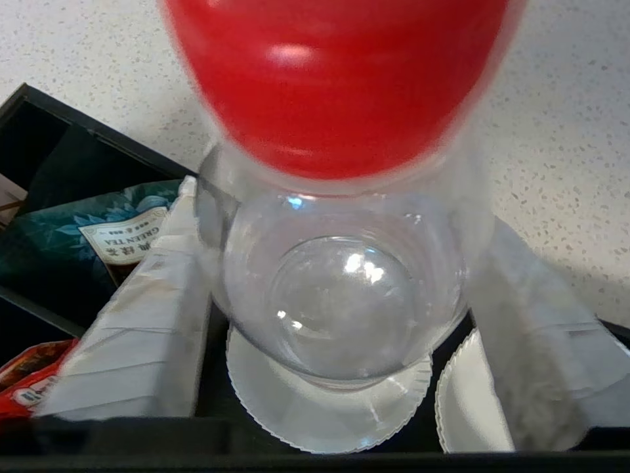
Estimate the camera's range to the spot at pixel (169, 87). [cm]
It's about 31.1 cm away.
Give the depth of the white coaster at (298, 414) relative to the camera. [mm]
Roughly 206 mm.
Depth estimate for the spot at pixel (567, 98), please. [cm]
Somewhere near 28.9 cm.
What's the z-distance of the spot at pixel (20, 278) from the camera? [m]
The camera is 0.171 m from the spot at pixel (20, 278).
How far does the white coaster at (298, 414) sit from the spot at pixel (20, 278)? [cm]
Just about 13.9 cm.
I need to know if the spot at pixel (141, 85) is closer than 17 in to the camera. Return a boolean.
True
